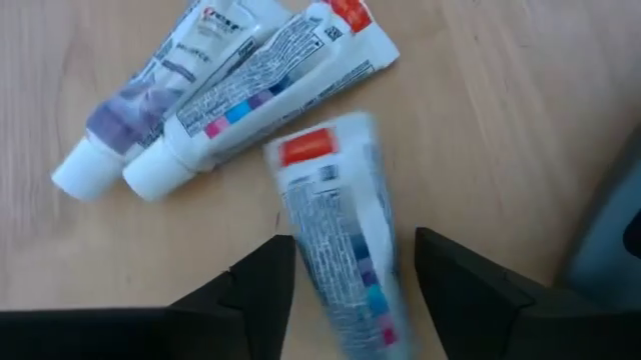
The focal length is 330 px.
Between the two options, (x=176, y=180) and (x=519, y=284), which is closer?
(x=519, y=284)

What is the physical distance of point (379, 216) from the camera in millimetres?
99

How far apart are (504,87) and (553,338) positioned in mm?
92

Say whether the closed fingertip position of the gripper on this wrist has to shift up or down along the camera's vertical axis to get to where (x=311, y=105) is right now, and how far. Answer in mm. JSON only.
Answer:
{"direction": "up", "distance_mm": 46}

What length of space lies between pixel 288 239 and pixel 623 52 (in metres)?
0.134

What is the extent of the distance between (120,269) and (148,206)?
2.6 cm

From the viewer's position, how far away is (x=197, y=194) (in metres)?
0.124

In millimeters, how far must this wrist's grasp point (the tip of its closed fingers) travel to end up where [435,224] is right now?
30

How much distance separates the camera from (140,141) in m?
0.112

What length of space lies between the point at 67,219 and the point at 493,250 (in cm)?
16.2

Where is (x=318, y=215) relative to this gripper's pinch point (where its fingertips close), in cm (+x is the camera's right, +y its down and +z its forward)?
(-1.1, -0.9, -1.0)

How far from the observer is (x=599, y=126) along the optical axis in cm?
11.0

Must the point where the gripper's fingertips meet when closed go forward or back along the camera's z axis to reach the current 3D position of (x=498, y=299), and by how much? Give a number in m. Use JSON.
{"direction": "back", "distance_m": 0.046}

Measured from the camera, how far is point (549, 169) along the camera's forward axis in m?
0.112

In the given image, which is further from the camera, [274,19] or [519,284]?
[274,19]

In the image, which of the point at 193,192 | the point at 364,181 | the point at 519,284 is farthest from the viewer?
the point at 193,192

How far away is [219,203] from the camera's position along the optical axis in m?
0.123

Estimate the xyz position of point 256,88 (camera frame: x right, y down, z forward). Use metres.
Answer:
(-0.022, -0.031, 0.107)

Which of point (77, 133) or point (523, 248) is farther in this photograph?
point (77, 133)

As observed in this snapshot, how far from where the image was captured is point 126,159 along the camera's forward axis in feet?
0.368

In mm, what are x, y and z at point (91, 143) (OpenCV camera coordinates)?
(-81, -14, 112)

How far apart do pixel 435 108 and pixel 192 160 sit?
0.088 m

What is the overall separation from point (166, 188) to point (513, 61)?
131mm

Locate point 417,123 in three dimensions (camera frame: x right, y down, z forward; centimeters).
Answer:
(3.5, -2.2, 11.9)

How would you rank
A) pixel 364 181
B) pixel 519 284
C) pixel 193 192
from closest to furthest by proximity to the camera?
1. pixel 519 284
2. pixel 364 181
3. pixel 193 192

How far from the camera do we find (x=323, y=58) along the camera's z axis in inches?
4.24

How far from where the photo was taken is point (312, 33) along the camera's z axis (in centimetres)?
10.7
